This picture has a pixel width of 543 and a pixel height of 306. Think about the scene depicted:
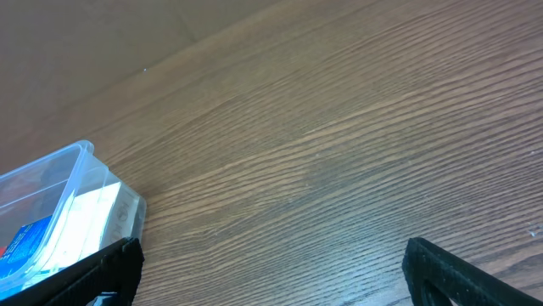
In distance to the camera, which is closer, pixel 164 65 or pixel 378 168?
pixel 378 168

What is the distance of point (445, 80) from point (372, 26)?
0.146 metres

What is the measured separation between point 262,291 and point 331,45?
0.322m

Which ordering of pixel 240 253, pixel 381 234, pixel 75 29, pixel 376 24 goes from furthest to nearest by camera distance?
1. pixel 75 29
2. pixel 376 24
3. pixel 240 253
4. pixel 381 234

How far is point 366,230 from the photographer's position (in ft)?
0.697

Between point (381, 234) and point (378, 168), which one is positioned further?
point (378, 168)

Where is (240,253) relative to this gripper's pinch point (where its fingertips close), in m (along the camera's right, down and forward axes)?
(-0.025, 0.054, 0.145)

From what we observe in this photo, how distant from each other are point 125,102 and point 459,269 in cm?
57.4

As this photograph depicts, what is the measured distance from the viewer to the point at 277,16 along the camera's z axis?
1.659 feet

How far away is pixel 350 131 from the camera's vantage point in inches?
10.92

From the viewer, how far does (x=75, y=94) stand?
24.46 inches

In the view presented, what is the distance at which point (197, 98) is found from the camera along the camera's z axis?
17.04 inches

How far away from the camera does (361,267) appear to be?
19.8 cm

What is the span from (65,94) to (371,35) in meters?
0.649

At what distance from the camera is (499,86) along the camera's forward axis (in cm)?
24.6

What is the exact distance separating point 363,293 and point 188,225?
17.6cm

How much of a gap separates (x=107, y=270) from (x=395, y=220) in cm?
19.5

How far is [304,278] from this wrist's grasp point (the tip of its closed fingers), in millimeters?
132

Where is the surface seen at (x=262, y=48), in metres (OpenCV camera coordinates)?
(-0.011, -0.171, 0.454)

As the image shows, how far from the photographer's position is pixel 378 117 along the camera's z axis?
0.275 meters

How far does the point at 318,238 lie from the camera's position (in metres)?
0.223

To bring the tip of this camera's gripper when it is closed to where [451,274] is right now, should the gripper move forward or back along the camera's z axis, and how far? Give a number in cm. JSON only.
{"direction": "back", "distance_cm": 2.6}

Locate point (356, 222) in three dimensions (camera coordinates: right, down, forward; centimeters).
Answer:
(7.0, 5.6, 21.9)

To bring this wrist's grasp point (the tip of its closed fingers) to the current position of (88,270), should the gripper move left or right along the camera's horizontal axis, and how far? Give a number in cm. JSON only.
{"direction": "left", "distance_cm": 4.6}

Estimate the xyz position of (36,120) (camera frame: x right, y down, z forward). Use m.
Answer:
(-0.553, -0.075, 0.647)

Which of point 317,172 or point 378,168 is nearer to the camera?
point 378,168

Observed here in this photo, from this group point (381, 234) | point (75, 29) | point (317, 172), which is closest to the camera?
point (381, 234)
